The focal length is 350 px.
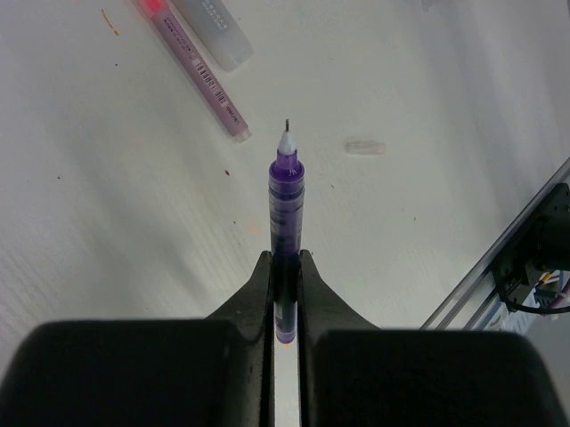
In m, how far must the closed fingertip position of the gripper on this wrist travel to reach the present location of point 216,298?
0.08

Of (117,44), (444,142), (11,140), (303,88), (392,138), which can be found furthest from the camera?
(444,142)

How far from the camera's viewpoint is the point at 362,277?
10.91 inches

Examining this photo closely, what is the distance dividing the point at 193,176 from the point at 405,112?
0.640ft

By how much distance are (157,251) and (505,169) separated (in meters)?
0.39

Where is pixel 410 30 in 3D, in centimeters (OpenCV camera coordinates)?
(10.4, -16.1, 30.1)

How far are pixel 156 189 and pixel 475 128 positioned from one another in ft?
1.06

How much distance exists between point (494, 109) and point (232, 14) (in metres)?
0.31

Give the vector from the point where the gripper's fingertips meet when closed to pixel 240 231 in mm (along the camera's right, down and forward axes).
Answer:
(-30, -8, 70)

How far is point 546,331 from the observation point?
456 millimetres

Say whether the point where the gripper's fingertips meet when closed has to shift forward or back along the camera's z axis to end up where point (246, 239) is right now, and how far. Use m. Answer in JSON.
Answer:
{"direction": "forward", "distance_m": 0.073}

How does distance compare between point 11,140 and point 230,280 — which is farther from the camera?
point 230,280

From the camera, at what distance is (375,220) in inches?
11.17

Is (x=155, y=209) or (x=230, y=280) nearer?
(x=155, y=209)

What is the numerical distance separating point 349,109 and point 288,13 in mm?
79

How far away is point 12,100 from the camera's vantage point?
0.515 feet

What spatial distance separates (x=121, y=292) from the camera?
18.3cm

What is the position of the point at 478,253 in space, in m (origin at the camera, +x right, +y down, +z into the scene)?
(0.201, 0.041, 0.370)

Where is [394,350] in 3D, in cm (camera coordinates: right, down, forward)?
(1.0, 1.3, 3.3)

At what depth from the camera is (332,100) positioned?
0.26 meters

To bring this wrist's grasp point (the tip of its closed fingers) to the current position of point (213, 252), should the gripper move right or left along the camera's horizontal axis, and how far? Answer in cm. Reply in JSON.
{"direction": "left", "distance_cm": 4.4}

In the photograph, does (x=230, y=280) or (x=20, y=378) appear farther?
(x=230, y=280)

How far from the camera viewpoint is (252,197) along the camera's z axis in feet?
0.73

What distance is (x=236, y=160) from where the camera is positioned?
8.53 inches

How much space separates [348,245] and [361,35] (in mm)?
164

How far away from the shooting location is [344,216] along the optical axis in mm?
265

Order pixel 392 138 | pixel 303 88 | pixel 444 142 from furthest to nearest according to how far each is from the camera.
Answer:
pixel 444 142, pixel 392 138, pixel 303 88
